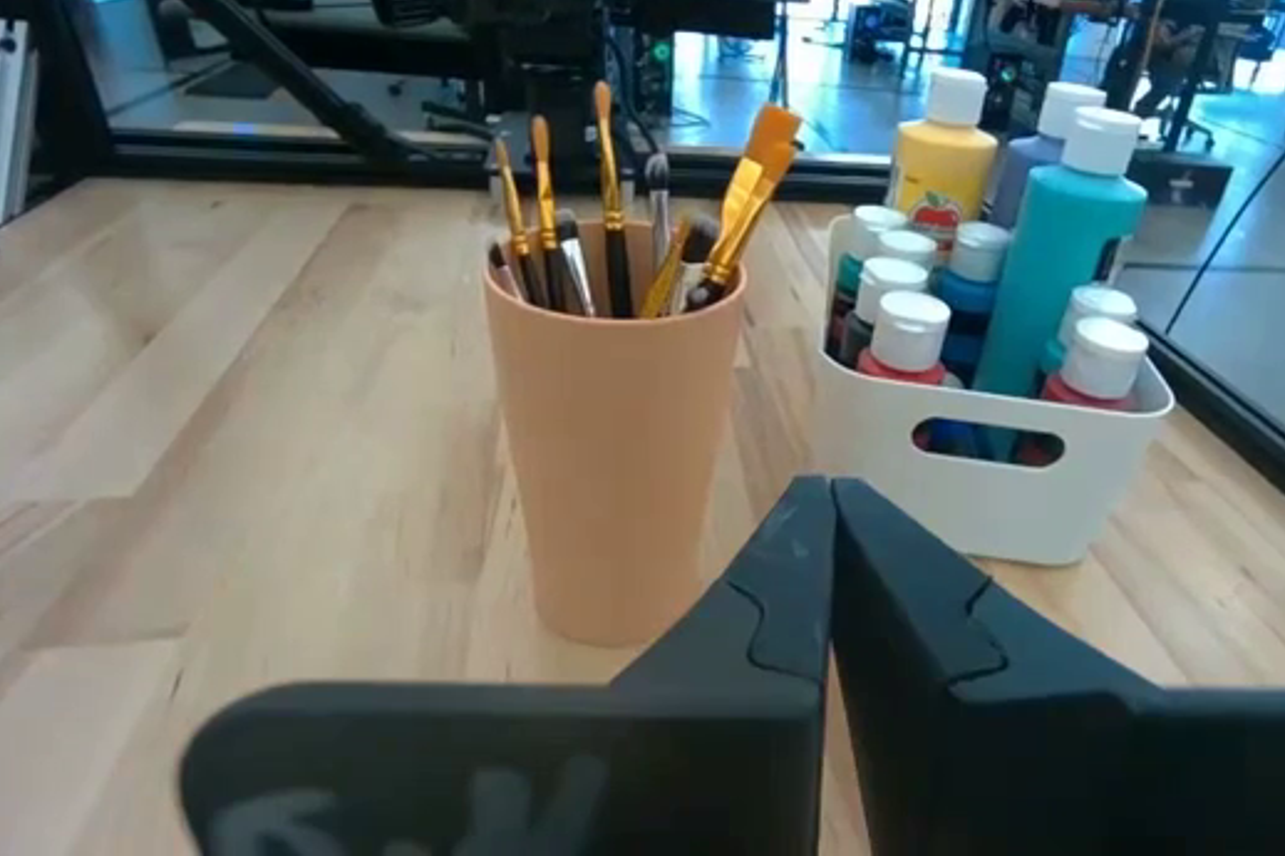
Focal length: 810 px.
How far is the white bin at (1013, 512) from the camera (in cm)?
31.2
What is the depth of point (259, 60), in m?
0.600
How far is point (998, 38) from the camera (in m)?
4.837
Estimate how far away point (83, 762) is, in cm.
22.7
